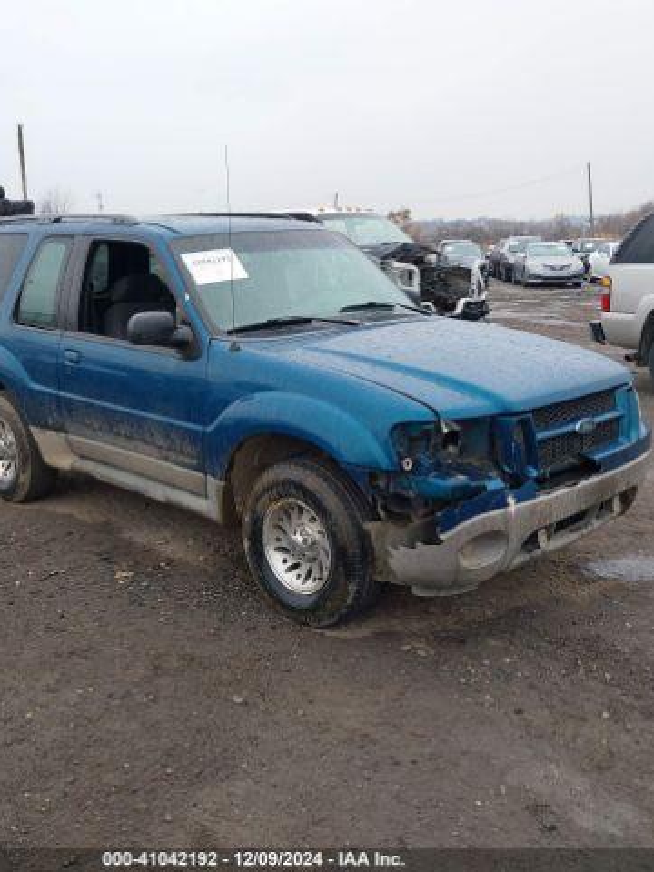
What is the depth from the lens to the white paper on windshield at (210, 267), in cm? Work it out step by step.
Edge pixels: (187, 270), (241, 261)
Real size across the view ≈ 28.2 cm
Apparent size = √((241 − 187)² + (270 − 261)²) = 55 px
Focal length ≈ 900 px
Depth = focal length × real size / apparent size = 900 × 28.2 / 55 = 461.5 cm
